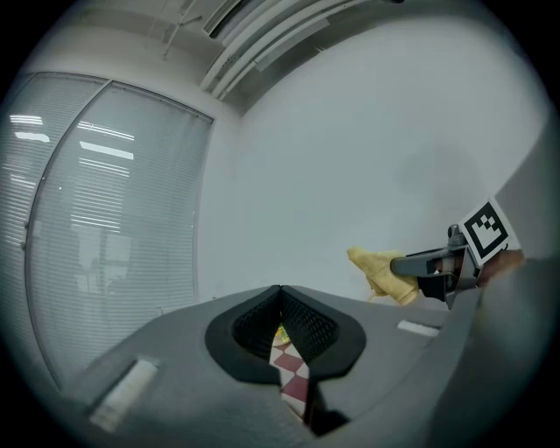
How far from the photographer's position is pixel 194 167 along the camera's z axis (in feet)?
2.77

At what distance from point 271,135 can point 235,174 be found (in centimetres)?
44.4

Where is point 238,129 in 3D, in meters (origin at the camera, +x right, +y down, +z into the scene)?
(-0.452, -1.021, 1.239)

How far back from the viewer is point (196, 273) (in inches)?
27.77

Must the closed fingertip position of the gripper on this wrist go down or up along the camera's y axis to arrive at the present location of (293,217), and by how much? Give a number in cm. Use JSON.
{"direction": "up", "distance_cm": 7.9}

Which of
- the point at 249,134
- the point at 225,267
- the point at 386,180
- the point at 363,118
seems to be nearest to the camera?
the point at 386,180

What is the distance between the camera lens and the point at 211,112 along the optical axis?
1.00 meters

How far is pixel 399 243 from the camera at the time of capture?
33.4 centimetres

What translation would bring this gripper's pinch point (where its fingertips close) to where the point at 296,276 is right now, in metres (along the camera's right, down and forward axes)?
(0.066, 0.185, 0.452)

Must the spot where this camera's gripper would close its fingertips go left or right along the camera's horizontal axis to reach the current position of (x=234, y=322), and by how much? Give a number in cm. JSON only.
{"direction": "left", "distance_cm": 3.1}

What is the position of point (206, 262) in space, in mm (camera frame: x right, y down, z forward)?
(-468, 259, 770)

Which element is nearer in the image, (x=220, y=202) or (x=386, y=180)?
(x=386, y=180)

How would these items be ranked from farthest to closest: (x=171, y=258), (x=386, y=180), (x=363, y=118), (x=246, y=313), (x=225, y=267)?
(x=225, y=267), (x=171, y=258), (x=363, y=118), (x=386, y=180), (x=246, y=313)

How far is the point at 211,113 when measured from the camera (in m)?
1.00

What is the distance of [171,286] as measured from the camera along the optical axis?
0.58 m

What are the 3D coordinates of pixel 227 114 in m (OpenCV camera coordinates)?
(-0.572, -1.206, 1.163)

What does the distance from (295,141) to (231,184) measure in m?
0.63

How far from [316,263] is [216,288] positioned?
0.67m

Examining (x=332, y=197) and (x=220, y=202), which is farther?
(x=220, y=202)

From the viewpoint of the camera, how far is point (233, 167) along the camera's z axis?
1.10 metres

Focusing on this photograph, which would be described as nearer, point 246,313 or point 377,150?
point 246,313

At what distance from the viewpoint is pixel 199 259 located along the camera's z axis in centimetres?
74.2

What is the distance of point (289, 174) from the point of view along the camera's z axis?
680 millimetres

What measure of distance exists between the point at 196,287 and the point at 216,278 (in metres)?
0.14

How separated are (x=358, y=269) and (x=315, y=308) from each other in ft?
1.43

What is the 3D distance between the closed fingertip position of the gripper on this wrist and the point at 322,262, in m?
0.43

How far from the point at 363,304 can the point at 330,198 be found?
0.50 m
